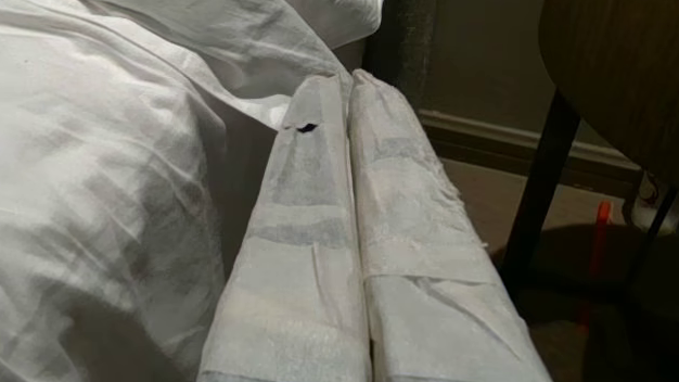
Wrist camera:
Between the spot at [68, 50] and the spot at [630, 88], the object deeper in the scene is the spot at [630, 88].
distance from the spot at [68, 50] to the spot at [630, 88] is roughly 33.9 centimeters
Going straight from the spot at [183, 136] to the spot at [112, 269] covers 7.5 centimeters.
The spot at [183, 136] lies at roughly 32.6 centimeters from the camera.
